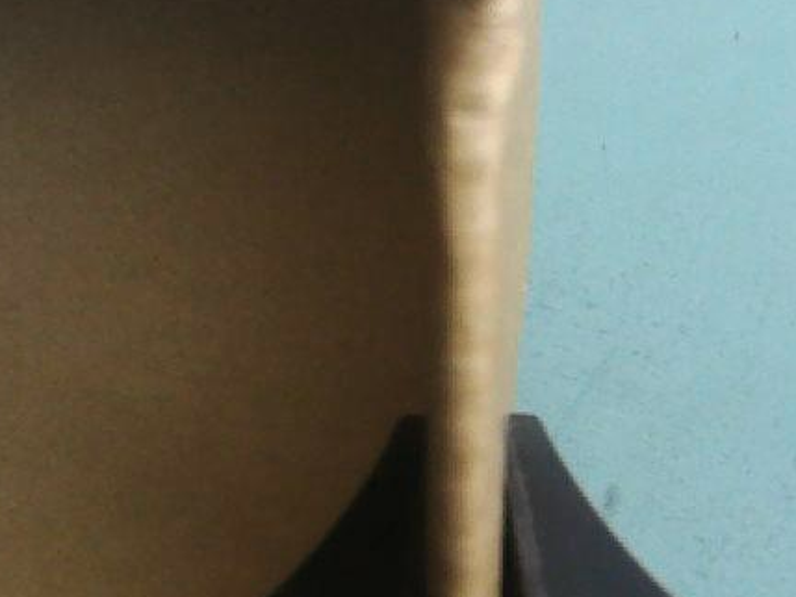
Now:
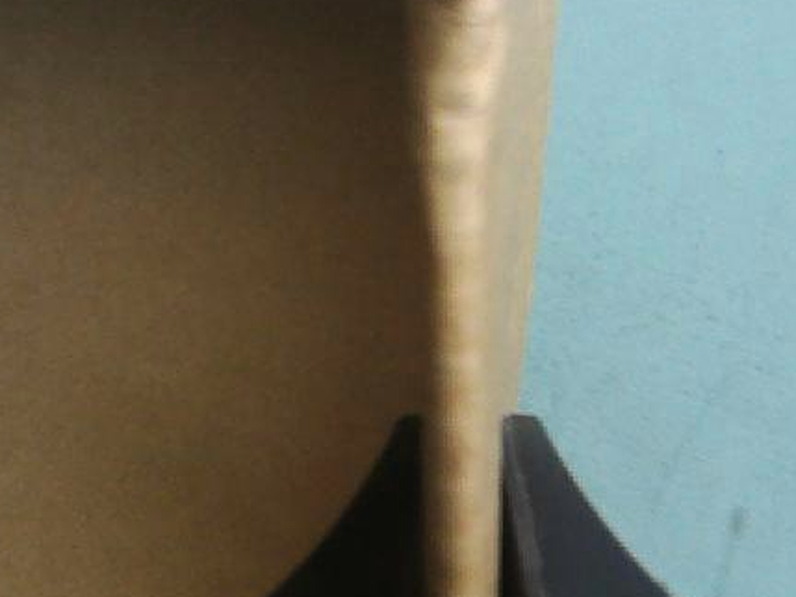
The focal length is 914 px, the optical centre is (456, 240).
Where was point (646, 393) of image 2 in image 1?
[529, 377]
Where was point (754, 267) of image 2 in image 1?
[634, 257]
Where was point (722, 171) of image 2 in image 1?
[606, 165]
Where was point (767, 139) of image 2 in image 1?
[648, 135]
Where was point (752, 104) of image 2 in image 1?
[635, 101]
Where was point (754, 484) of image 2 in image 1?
[629, 462]
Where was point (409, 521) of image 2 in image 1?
on the gripper
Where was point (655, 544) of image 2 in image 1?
hidden
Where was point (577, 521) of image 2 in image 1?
on the gripper
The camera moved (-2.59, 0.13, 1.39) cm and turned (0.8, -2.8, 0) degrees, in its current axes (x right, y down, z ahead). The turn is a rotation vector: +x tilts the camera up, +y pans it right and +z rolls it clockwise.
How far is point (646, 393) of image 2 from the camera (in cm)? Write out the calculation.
In image 1: (529, 377)
Lens distortion: small
Without the rotation = (529, 377) rotated by (-0.8, 2.8, 0) degrees = (574, 391)
Disparity in x = 574 - 646 = -72 px
Pixels from centre = 574 - 456 = 118 px
Depth = (focal length * move right - pixels from centre * move ahead) / disparity = (914 * (-2.59) - 118 * 1.39) / (-72) = (-2367.26 - 164.02) / (-72) = -2531.28 / (-72) = 35.2 cm
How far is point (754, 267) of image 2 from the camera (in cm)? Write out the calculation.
In image 1: (634, 257)
Lens distortion: small
Without the rotation = (634, 257) rotated by (-0.8, 2.8, 0) degrees = (681, 270)
Disparity in x = 681 - 754 = -73 px
Pixels from centre = 681 - 456 = 225 px
Depth = (focal length * move right - pixels from centre * move ahead) / disparity = (914 * (-2.59) - 225 * 1.39) / (-73) = (-2367.26 - 312.75) / (-73) = -2680.01 / (-73) = 36.7 cm
